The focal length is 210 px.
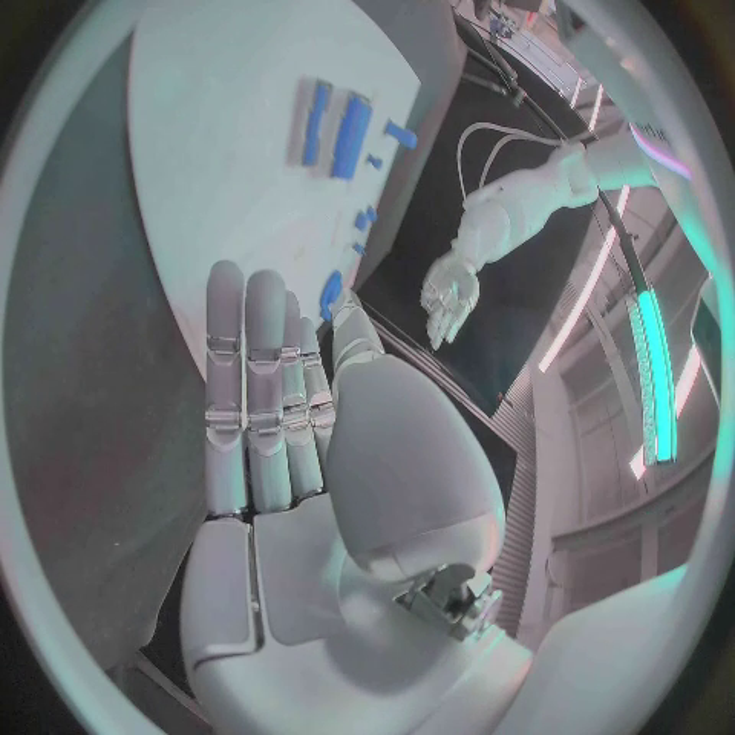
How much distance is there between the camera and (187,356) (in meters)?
0.125

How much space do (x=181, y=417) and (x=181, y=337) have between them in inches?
2.75

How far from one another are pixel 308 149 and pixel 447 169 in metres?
0.703

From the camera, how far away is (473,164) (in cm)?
51.6

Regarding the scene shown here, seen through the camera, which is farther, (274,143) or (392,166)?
(392,166)

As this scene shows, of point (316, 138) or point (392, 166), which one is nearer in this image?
point (316, 138)

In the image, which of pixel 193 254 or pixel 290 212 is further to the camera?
pixel 290 212

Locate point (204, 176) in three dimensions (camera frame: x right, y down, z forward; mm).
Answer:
(-84, -81, 74)

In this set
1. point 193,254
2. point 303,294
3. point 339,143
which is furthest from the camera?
point 303,294

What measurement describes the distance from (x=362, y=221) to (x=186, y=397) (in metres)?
0.298

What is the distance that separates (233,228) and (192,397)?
121mm

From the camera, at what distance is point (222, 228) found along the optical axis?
106mm

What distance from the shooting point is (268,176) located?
0.115 m

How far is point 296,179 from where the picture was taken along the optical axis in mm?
142

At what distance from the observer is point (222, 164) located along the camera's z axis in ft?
0.261

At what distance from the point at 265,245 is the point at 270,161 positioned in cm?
5.9

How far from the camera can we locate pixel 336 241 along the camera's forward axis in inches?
11.02

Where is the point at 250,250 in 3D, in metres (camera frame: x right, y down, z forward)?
(-0.086, -0.073, 0.140)

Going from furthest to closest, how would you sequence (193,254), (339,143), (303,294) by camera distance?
(303,294), (339,143), (193,254)

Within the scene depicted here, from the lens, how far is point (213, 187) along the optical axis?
83 millimetres

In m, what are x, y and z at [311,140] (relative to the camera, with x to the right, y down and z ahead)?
(-0.036, -0.135, 0.117)

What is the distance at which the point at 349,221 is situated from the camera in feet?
0.939

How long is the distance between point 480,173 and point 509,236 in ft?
1.359
